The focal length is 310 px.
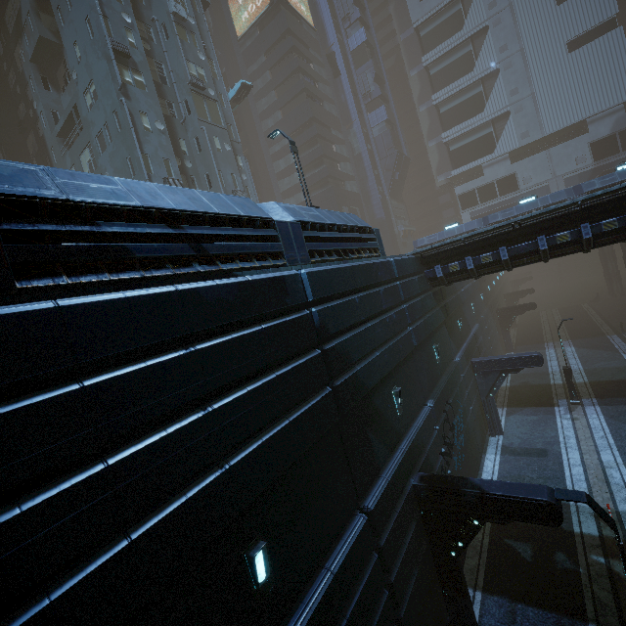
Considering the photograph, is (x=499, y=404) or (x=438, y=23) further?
(x=438, y=23)

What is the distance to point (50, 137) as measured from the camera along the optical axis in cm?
2583

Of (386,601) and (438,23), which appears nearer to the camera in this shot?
(386,601)

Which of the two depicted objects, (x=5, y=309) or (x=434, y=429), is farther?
(x=434, y=429)

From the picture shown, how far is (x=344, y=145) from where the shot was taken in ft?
160

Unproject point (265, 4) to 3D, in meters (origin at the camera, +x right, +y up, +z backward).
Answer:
(-6.49, 42.21, -42.81)

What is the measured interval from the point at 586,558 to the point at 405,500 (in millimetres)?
7690

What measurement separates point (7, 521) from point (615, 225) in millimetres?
16739

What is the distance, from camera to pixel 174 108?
81.7ft

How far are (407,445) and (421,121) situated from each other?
58.2 meters

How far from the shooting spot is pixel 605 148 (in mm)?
39219

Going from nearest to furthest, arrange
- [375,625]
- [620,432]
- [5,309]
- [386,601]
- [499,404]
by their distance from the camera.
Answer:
1. [5,309]
2. [375,625]
3. [386,601]
4. [620,432]
5. [499,404]

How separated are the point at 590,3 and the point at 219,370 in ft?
200

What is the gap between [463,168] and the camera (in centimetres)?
4806

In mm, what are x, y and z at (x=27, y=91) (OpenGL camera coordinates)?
(-24510, 19045, -26906)

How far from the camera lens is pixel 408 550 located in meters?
8.63

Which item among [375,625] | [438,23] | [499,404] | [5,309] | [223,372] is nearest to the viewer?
[5,309]

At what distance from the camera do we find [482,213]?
47.7m

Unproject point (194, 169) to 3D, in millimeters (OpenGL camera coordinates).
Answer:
(-9534, 11495, -25109)

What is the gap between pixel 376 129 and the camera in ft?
163

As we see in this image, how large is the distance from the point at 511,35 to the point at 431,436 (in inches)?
2217

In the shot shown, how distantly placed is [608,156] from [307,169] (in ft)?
125

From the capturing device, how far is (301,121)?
43062mm
